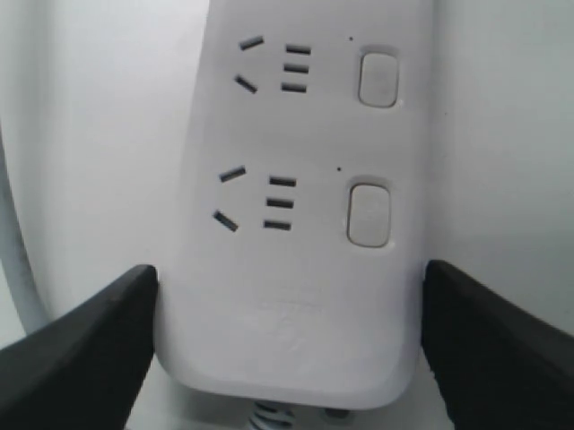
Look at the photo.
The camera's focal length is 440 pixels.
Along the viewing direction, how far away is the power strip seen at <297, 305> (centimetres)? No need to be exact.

11 cm

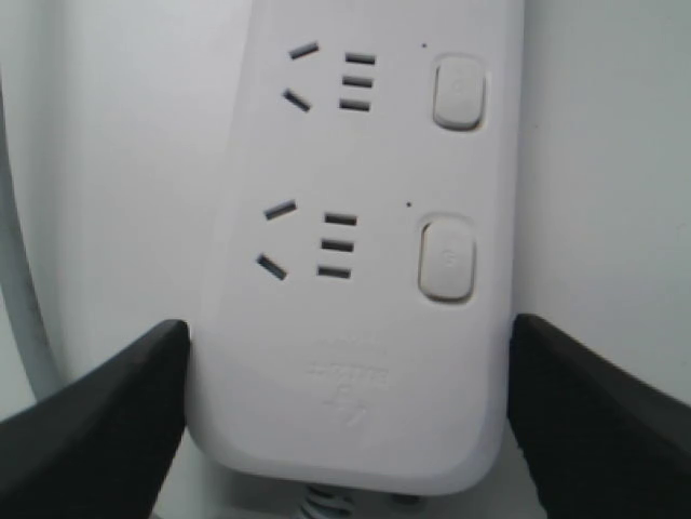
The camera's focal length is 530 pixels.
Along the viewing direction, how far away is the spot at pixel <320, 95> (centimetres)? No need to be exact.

13 cm

